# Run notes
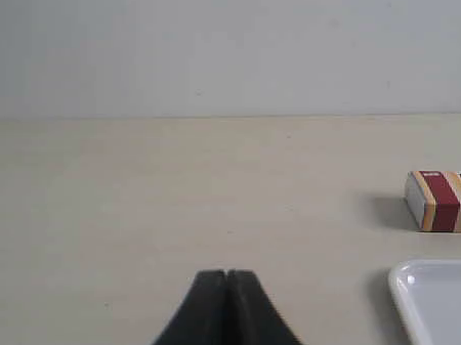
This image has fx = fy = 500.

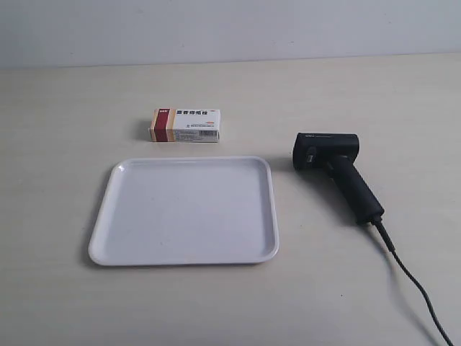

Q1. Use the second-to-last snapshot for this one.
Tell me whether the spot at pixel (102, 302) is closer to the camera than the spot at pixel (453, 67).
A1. yes

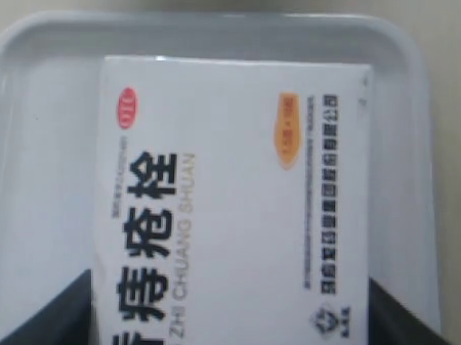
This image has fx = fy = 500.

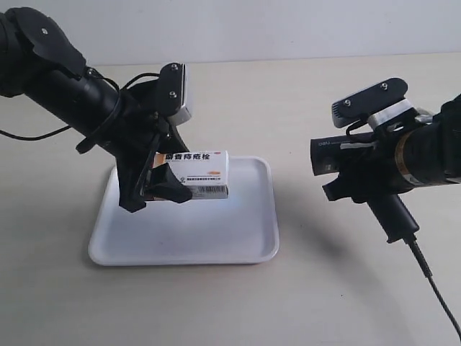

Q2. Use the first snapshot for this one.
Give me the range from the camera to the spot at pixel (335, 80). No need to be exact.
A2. 652mm.

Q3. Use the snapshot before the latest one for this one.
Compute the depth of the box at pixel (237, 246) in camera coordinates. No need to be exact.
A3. Roughly 91mm from the viewpoint.

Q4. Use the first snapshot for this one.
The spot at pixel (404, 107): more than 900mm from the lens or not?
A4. no

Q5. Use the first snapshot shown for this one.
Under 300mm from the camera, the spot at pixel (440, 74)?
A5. no

